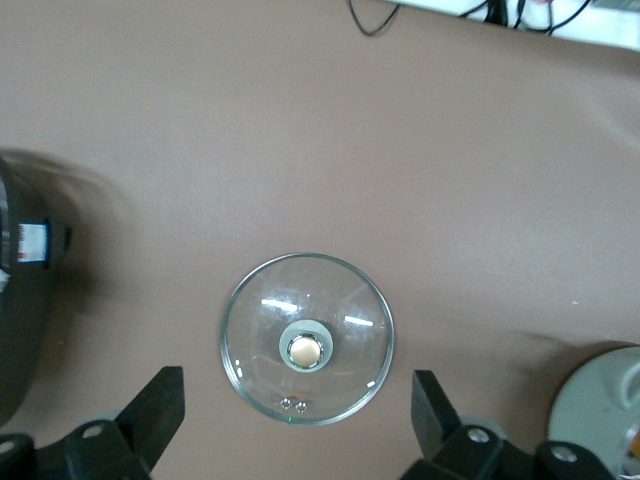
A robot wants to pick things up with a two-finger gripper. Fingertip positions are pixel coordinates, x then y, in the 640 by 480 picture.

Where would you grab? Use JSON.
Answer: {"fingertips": [[273, 339], [339, 349]]}

